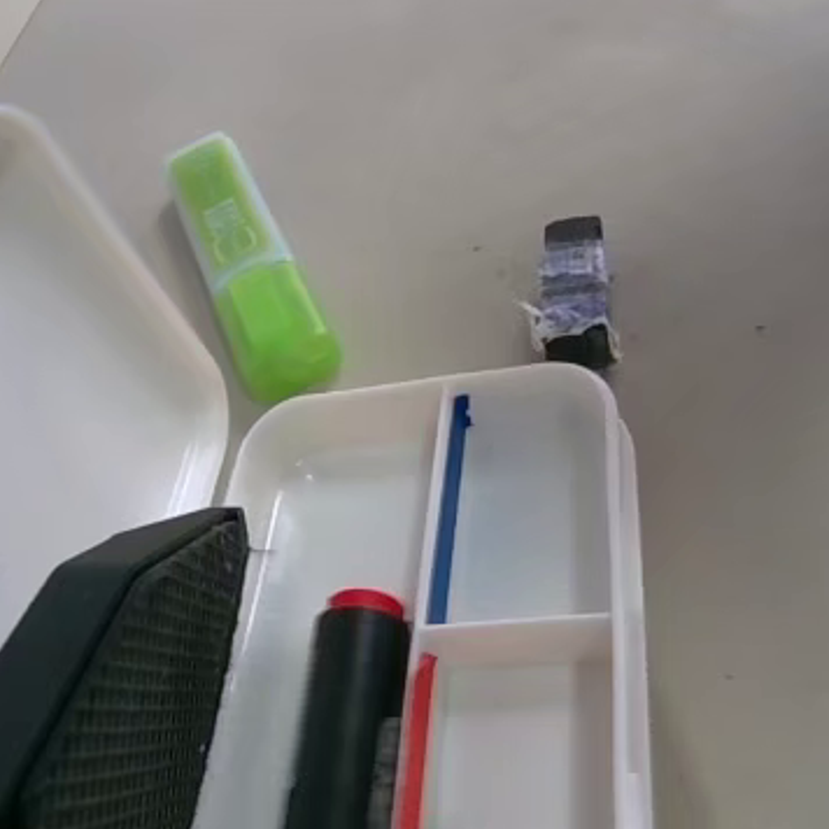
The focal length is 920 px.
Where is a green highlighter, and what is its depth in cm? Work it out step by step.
Location: (285, 348)
Edge pixels: (210, 286), (287, 248)
Size in the image = √((287 − 210)² + (286 − 248)²) = 86 px
True size ≈ 2.6 cm
Depth = focal length × true size / size in the image = 920 × 2.6 / 86 = 27.8 cm
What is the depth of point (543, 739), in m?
0.201
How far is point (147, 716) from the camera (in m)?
0.074
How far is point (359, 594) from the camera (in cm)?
21.0
